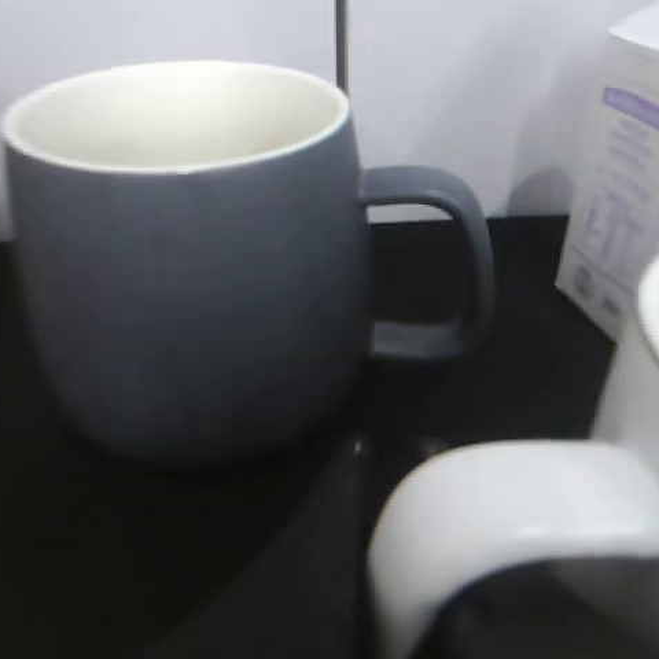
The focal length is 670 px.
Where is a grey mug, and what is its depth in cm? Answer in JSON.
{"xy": [181, 261], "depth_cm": 14.0}
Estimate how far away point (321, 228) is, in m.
0.153
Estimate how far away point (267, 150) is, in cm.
19.4
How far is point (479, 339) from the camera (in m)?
0.188
